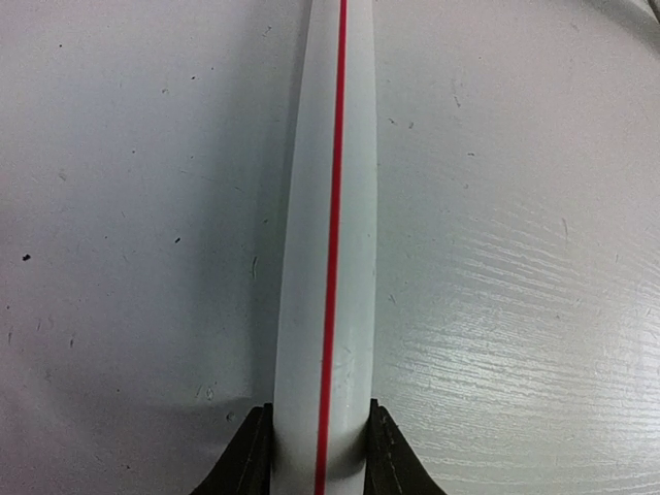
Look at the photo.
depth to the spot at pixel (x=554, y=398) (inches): 3.9
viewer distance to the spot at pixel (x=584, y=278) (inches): 4.4
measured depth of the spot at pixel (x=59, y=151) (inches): 4.6
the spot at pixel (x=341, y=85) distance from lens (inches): 5.0
